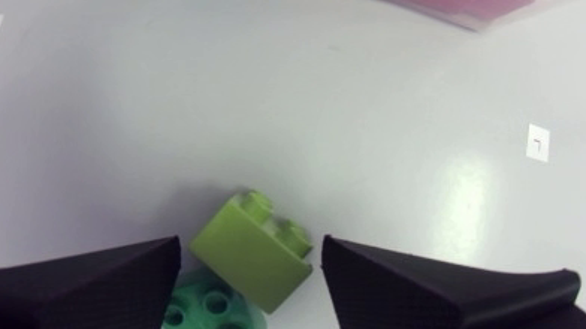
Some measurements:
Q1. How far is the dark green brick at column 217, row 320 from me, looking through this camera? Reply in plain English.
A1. From the viewpoint of this photo, the dark green brick at column 217, row 320 is 10.6 cm away.

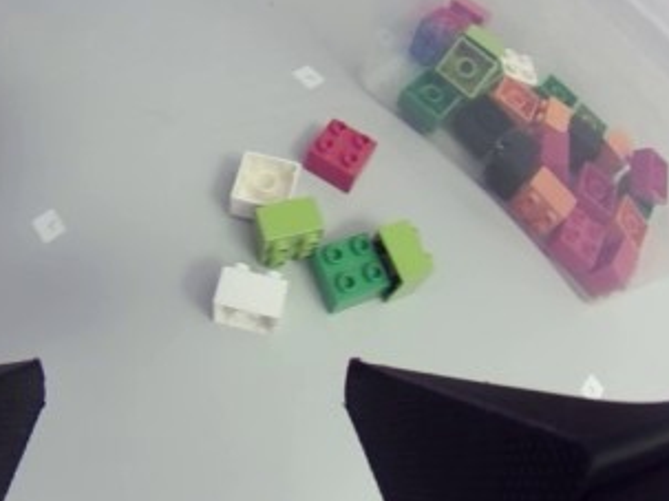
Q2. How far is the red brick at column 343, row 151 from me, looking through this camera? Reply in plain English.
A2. From the viewpoint of this photo, the red brick at column 343, row 151 is 29.0 cm away.

